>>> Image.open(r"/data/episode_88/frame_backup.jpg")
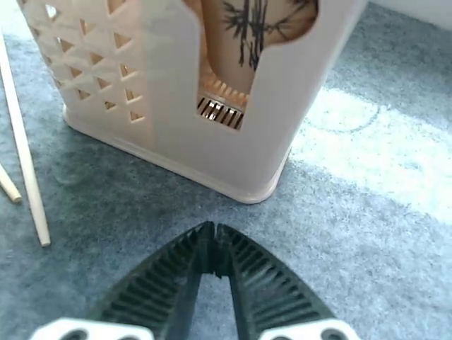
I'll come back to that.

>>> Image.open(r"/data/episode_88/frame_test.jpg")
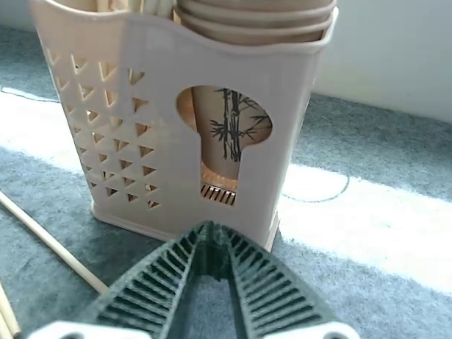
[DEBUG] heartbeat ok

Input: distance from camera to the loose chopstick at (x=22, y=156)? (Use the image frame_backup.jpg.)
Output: about 177 mm
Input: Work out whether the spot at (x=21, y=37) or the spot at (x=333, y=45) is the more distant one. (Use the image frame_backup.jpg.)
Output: the spot at (x=21, y=37)
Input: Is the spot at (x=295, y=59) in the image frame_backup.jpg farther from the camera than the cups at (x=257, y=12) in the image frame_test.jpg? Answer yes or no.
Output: no
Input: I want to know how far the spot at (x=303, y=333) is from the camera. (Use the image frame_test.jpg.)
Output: about 77 mm
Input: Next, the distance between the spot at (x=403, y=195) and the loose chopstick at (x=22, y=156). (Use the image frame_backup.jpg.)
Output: about 232 mm
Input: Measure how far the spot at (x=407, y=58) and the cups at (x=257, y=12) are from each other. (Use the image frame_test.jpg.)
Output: about 333 mm
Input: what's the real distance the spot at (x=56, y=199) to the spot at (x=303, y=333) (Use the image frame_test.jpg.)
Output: about 241 mm
